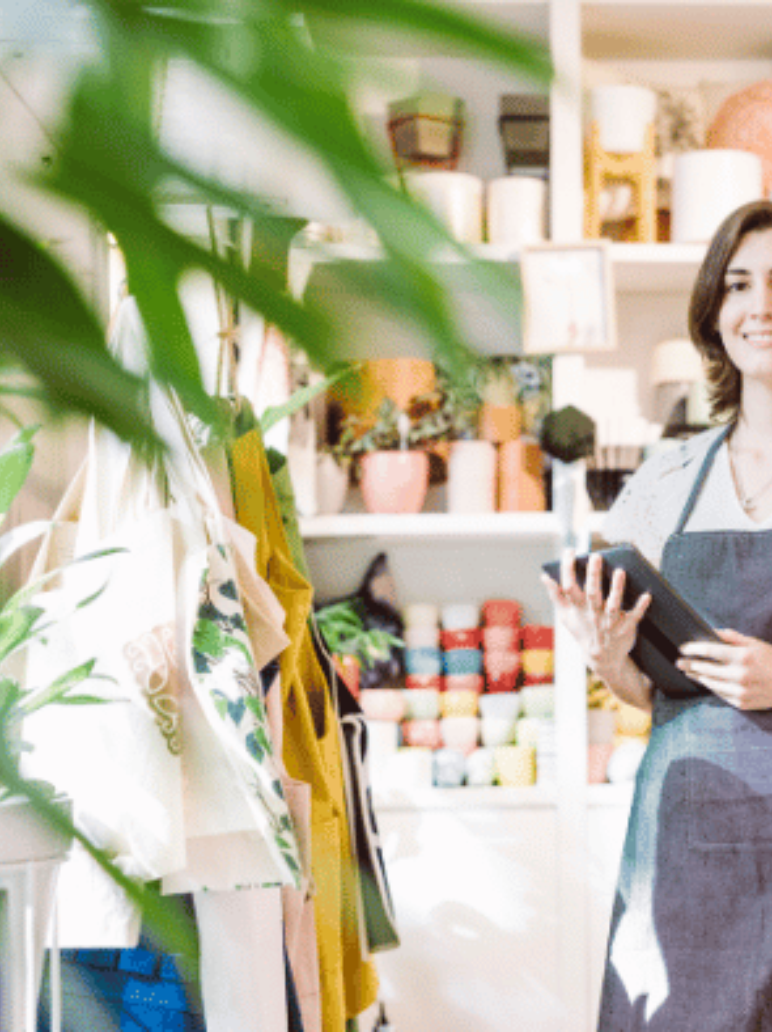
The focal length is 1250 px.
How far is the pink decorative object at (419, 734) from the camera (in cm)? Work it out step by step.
Edge pixels: (402, 734), (440, 734)
Physical size: about 7.7 cm
Size in the image = 440 - 402 = 38 px
Depth = focal length * physical size / size in the image = 1250 * 7.7 / 38 = 253.3 cm
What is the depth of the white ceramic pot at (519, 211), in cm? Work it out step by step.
Edge pixels: (516, 175), (516, 246)
Physical size: about 14.6 cm
Size in the image = 246 - 175 = 71 px
Depth = focal length * physical size / size in the image = 1250 * 14.6 / 71 = 257.0 cm
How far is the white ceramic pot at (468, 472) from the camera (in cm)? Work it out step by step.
Edge pixels: (471, 440), (471, 514)
Physical size: about 15.2 cm
Size in the image = 514 - 440 = 74 px
Depth = focal length * physical size / size in the image = 1250 * 15.2 / 74 = 256.8 cm
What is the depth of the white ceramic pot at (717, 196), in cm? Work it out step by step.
Edge pixels: (707, 149), (707, 242)
Physical size: about 18.8 cm
Size in the image = 242 - 149 = 93 px
Depth = focal length * physical size / size in the image = 1250 * 18.8 / 93 = 252.7 cm
